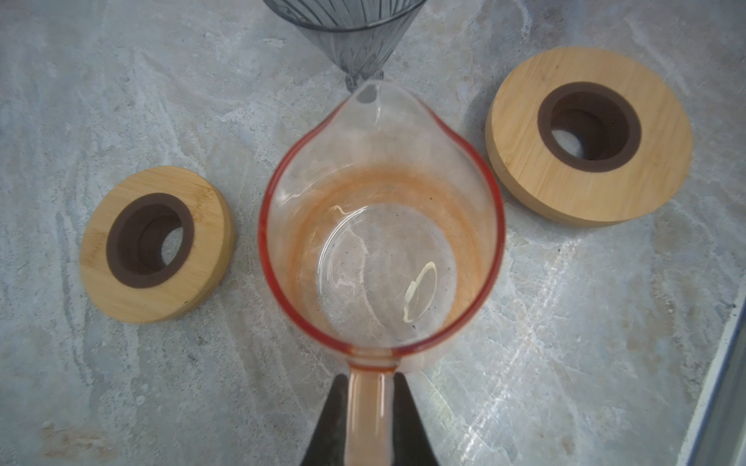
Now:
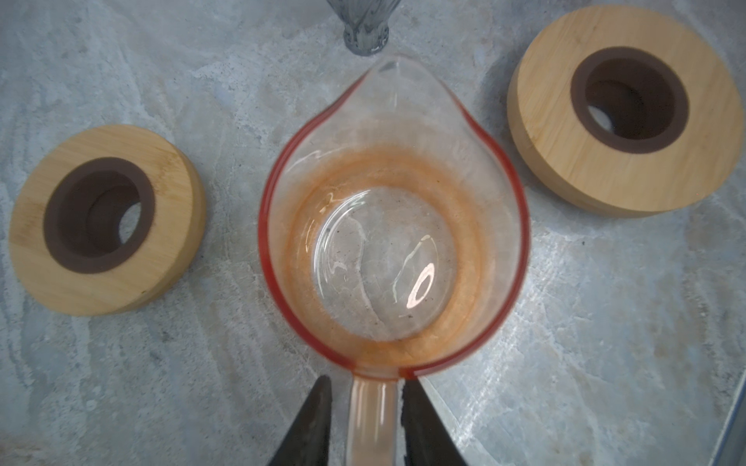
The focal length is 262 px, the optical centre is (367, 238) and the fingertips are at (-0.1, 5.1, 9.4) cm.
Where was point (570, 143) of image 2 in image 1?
[538, 165]
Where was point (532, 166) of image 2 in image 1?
[508, 186]
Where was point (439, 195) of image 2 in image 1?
[432, 211]
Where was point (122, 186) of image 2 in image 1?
[165, 216]
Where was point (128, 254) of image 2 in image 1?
[173, 272]
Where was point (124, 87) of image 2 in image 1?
[164, 133]
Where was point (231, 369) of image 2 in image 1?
[256, 368]
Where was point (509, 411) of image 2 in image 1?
[497, 401]
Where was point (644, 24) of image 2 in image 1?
[600, 62]
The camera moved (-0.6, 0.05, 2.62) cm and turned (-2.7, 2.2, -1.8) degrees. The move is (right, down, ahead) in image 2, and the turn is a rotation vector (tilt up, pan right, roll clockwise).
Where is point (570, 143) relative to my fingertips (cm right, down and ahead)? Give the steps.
Same point in image 1: (538, 165)
Lens distortion: small
Without the rotation = (538, 165) rotated by (2.7, -2.2, 1.8) degrees = (529, 159)
Disparity in x = 529 − 570 = -41 px
Pixels from centre = 529 − 367 = 162 px
Depth = (focal length × move right − pixels from centre × move ahead) / disparity = (262 × (-0.6) − 162 × 2.62) / (-41) = (-157.2 − 424.44) / (-41) = -581.64 / (-41) = 14.2 cm
Right of the camera ≈ 11.1 cm
Down from the camera ≈ -4.9 cm
Offset = (right, down, depth) − fingertips = (11.1, -4.9, 14.2) − (-0.1, 5.1, 9.4) = (11.2, -10.0, 4.8) cm
Is that point where the fingertips would close? no
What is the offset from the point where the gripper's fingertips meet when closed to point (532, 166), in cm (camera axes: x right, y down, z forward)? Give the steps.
Same point in image 1: (508, 186)
Lens distortion: small
Without the rotation = (508, 186) rotated by (2.7, -2.2, 1.8) degrees = (498, 178)
Disparity in x = 498 − 532 = -34 px
Pixels from centre = 498 − 367 = 131 px
Depth = (focal length × move right − pixels from centre × move ahead) / disparity = (262 × (-0.6) − 131 × 2.62) / (-34) = (-157.2 − 343.22) / (-34) = -500.42 / (-34) = 14.7 cm
Right of the camera ≈ 9.3 cm
Down from the camera ≈ -3.8 cm
Offset = (right, down, depth) − fingertips = (9.3, -3.8, 14.7) − (-0.1, 5.1, 9.4) = (9.4, -8.9, 5.3) cm
Is that point where the fingertips would close? no
